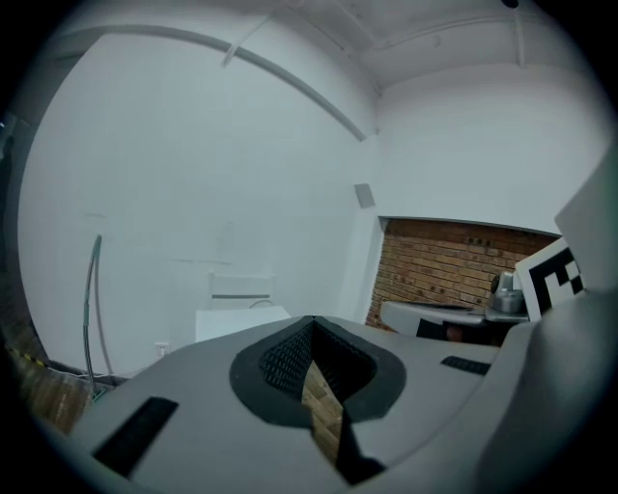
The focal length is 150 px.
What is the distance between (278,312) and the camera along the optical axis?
2.359 feet

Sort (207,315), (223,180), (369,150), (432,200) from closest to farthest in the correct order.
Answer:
(207,315) < (223,180) < (432,200) < (369,150)

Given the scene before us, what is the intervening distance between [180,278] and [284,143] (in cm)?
88.0

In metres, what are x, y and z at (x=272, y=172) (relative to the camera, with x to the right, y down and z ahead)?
(-0.203, -0.395, 0.723)

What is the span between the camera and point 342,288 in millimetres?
1229

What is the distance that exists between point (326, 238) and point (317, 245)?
9.9 centimetres

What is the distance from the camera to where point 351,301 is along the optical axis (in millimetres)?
1191

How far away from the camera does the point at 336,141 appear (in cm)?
96.6

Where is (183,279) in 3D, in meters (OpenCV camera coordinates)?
(-0.573, 0.154, 0.531)

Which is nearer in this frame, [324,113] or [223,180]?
[223,180]

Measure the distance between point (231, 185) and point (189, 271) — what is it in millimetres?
441

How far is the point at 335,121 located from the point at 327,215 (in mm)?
776

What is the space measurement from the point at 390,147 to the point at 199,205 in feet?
4.96

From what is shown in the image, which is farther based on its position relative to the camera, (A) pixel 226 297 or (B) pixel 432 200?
(B) pixel 432 200

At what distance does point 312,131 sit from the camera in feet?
2.71

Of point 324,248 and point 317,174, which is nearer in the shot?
point 317,174

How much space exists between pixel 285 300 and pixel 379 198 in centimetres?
110.0

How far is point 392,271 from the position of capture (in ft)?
3.83

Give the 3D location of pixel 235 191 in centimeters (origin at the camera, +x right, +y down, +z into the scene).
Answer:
(-35.8, -25.7, 62.6)

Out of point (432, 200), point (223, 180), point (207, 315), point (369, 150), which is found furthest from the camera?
point (369, 150)

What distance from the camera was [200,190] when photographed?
531 millimetres

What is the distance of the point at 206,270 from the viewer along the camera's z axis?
593 mm

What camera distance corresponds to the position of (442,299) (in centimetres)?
81.9
